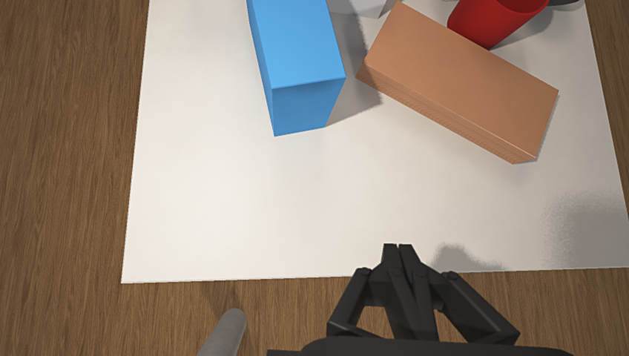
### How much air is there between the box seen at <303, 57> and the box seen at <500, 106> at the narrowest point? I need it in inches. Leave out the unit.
2

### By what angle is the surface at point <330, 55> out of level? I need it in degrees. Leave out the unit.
0

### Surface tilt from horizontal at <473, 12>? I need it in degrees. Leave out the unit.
87

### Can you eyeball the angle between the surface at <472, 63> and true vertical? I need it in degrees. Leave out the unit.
90

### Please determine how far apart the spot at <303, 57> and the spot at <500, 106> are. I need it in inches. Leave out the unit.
10

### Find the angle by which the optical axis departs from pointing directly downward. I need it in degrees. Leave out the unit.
12

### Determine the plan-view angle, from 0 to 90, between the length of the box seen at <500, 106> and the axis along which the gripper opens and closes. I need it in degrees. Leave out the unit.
25

